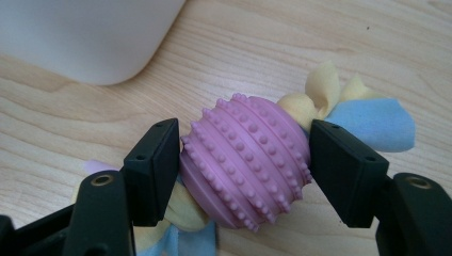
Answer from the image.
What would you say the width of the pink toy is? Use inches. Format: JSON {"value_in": 1.9}
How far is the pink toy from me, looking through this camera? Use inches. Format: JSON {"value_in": 3.2}
